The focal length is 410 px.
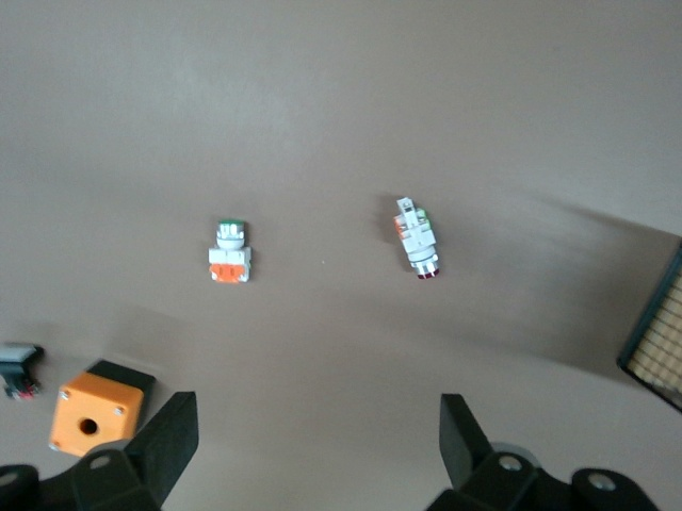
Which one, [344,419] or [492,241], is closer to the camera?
[492,241]

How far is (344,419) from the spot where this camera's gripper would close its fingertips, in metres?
0.352

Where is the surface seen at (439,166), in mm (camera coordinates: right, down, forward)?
(98, -97, 426)

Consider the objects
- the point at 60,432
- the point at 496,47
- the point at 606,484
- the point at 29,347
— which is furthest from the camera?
the point at 29,347

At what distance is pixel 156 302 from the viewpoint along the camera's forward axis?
1.520 feet

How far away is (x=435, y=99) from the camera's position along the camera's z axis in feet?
1.351

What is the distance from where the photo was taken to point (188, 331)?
1.544 feet

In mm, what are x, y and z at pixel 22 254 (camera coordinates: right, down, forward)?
(-356, -6, 453)

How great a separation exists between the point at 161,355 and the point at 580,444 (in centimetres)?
51.0

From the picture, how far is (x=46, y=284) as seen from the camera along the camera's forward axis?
1.512ft

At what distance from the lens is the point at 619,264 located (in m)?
0.446

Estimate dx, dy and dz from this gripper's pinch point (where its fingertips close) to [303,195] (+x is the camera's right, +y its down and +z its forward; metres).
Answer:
(-0.033, -0.130, 0.270)

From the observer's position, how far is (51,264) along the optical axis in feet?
1.494

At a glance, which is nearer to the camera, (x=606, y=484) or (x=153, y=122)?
(x=606, y=484)

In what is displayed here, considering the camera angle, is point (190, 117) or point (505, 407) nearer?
point (190, 117)

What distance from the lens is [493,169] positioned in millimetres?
426

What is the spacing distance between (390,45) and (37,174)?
390 mm

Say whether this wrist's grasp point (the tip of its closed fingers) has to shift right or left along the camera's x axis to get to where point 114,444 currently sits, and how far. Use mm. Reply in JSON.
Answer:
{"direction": "left", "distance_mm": 65}

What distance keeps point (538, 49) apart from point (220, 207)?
1.172 ft

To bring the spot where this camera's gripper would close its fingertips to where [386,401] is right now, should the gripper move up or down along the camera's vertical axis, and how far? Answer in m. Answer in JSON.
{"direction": "down", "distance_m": 0.105}

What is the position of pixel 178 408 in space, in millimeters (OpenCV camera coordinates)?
(-55, 49, 135)

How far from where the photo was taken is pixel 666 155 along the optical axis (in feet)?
1.378

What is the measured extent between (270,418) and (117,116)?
37.4 centimetres

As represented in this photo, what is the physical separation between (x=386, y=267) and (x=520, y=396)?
0.223 meters

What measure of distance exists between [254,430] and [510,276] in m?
0.350

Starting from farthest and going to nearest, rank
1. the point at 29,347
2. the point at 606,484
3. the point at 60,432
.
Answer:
the point at 29,347 → the point at 60,432 → the point at 606,484

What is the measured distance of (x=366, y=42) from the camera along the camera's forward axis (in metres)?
0.401
